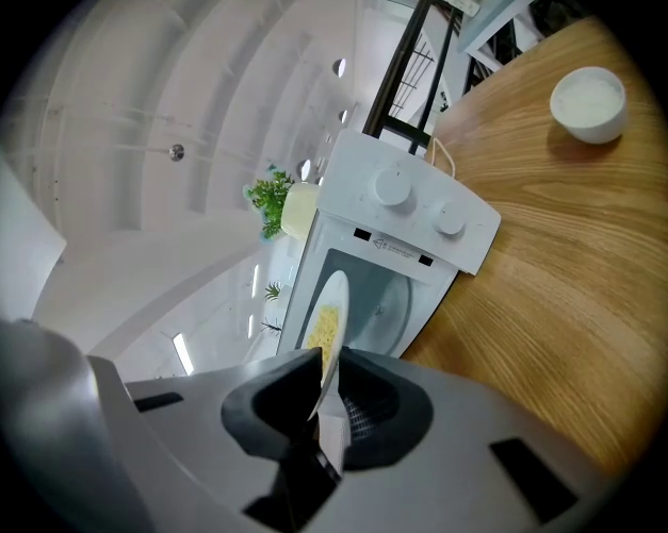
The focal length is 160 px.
Query: Is pixel x=376, y=165 nearer than 4.5 inches to the camera or not?
Result: No
Query: Pixel x=345, y=236 or pixel x=228, y=364, farther from camera?
Result: Pixel x=228, y=364
Query: Compare the depth of pixel x=466, y=264 and pixel x=266, y=130. Which is farther?
Result: Pixel x=266, y=130
Query: what depth is pixel x=476, y=309 at
I need it in inches. Round it.
Result: 7 inches
